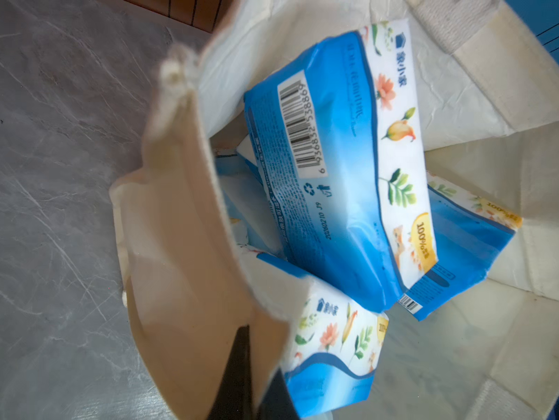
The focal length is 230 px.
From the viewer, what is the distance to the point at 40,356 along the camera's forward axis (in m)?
0.236

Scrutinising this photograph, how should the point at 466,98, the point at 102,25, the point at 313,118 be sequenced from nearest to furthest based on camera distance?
the point at 313,118
the point at 466,98
the point at 102,25

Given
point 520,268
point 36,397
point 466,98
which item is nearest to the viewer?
point 466,98

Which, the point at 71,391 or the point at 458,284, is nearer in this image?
the point at 458,284

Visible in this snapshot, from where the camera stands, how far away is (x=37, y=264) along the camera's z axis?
0.244 meters

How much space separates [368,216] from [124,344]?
0.321m

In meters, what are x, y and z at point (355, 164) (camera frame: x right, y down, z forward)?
(0.035, -0.020, 0.114)

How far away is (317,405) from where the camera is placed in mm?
127

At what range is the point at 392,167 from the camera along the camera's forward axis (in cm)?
12.3

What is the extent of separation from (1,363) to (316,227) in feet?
1.172

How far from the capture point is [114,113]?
301 millimetres

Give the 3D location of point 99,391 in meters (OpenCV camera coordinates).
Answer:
(-0.213, 0.200, 0.258)

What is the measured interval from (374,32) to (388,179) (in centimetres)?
6.1

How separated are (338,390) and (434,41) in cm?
19.0

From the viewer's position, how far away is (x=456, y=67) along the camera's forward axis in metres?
0.143

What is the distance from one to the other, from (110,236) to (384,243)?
0.312 m

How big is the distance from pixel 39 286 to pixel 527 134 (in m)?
0.457

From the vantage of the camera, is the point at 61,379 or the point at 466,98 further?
the point at 61,379

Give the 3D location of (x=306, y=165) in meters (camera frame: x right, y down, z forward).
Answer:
(0.013, -0.021, 0.117)

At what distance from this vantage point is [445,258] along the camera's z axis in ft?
0.570

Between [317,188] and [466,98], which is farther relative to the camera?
[466,98]

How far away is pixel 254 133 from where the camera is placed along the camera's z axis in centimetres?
12.6

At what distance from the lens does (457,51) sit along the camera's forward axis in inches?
5.43
